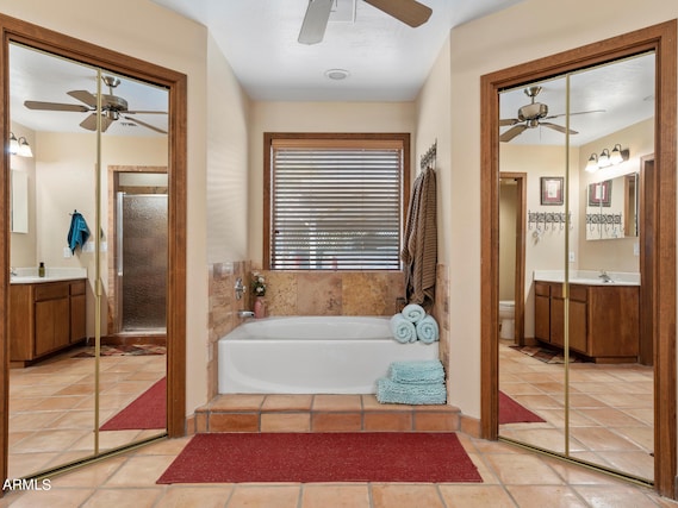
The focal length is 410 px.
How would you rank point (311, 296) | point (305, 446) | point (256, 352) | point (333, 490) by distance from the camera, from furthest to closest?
point (311, 296) > point (256, 352) > point (305, 446) > point (333, 490)

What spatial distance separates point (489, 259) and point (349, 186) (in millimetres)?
1809

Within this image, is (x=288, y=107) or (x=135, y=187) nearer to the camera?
(x=135, y=187)

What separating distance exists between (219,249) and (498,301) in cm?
183

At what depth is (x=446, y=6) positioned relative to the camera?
2.32 m

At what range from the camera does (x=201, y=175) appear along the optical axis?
252cm

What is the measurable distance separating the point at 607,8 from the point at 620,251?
1197mm

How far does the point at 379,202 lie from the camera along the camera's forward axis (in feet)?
12.7

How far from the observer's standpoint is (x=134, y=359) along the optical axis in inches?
93.6

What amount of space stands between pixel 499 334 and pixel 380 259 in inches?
63.8

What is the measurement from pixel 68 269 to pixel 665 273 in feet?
9.52

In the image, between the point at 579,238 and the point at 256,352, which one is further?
the point at 256,352

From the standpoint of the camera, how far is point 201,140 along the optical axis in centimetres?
252

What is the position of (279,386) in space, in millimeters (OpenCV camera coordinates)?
(-398, 888, 2766)

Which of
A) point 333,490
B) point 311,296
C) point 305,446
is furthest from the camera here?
point 311,296

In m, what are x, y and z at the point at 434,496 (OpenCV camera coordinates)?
(0.43, 1.10, 1.84)

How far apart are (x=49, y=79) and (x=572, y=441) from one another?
3.29 metres

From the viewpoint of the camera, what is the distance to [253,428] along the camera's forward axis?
2.51 meters

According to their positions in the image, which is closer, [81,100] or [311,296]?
[81,100]

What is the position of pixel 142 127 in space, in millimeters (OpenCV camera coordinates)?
(-1120, -720, 2364)

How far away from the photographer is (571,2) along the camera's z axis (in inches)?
83.0

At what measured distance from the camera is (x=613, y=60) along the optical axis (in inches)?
79.6

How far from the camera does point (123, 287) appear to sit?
2.33 m
